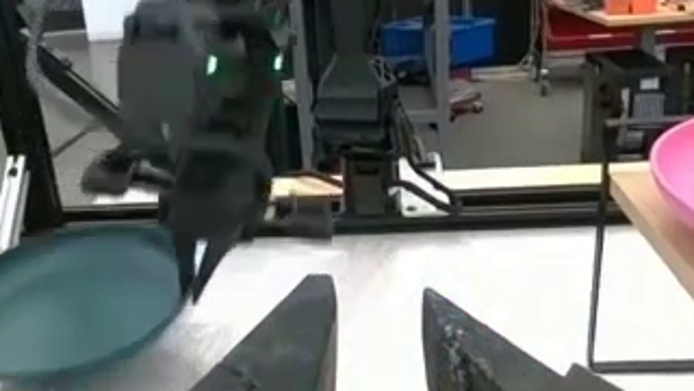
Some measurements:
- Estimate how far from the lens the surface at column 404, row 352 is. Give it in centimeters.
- Somewhere near 52.9 cm.
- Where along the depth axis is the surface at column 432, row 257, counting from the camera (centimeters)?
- Somewhere near 66.5 cm.
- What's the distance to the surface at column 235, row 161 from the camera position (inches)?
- The surface at column 235, row 161 sits about 17.4 in away.
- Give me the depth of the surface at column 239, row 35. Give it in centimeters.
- It's about 43.2 cm away.
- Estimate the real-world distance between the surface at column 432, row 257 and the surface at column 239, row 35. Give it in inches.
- Straight line: 12.5 in.
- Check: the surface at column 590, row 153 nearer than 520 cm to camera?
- Yes.
